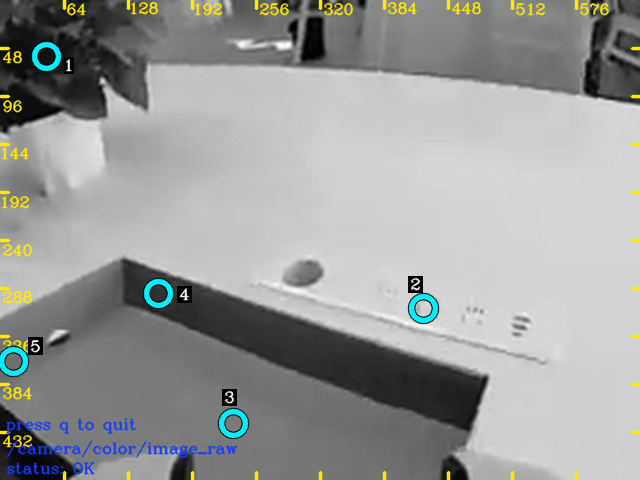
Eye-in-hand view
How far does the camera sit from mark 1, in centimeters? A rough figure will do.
60 centimeters
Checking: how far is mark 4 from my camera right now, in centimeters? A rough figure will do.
40 centimeters
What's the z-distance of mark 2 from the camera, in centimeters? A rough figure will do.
46 centimeters
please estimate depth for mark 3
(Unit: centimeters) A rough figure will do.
31 centimeters
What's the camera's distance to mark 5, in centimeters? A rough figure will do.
32 centimeters
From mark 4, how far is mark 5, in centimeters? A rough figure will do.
13 centimeters
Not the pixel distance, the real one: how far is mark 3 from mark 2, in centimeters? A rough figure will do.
22 centimeters
